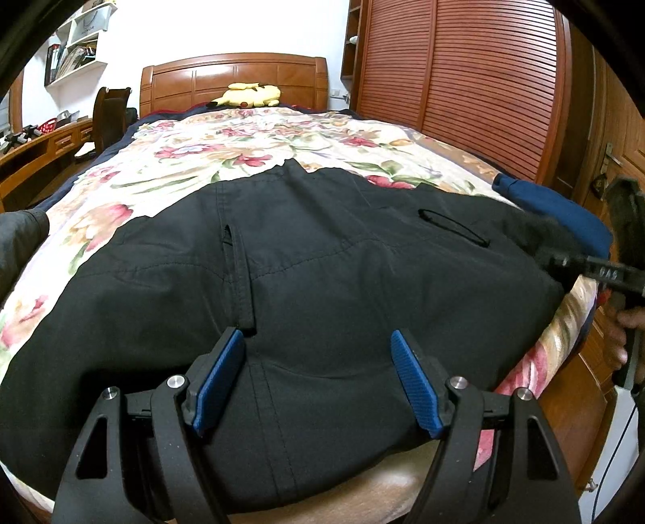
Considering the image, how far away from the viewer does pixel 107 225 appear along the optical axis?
0.812 ft

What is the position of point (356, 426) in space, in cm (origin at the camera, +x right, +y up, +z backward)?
(1.7, -6.3, -8.8)

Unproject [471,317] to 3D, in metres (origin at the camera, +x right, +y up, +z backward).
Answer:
(0.100, -0.028, -0.135)

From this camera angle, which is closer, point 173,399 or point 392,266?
point 173,399

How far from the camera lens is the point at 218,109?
3.859 ft

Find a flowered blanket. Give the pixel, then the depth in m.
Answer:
(242,141), 0.644 m

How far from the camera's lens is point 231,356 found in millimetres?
98

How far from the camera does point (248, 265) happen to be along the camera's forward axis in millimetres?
163

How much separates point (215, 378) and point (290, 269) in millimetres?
96

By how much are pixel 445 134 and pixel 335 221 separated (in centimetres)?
99.0

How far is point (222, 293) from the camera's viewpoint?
0.149 metres

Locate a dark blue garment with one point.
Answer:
[556, 209]

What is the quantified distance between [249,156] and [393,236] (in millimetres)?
432

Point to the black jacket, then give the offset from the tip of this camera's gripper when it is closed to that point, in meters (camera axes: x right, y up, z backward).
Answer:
(322, 262), offset (0.006, 0.042, -0.038)

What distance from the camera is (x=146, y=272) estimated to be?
13.8 cm

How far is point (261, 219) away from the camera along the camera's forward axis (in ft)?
0.674

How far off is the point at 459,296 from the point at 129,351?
8.03 inches

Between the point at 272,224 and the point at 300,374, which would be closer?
the point at 300,374

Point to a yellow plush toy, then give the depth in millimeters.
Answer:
(248, 97), 1220 millimeters

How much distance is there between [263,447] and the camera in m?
0.074

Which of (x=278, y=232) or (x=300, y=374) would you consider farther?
(x=278, y=232)

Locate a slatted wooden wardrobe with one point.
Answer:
(463, 80)

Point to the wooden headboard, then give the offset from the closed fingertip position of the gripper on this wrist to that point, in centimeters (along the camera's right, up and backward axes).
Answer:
[234, 76], offset (-54.1, 135.5, -110.0)
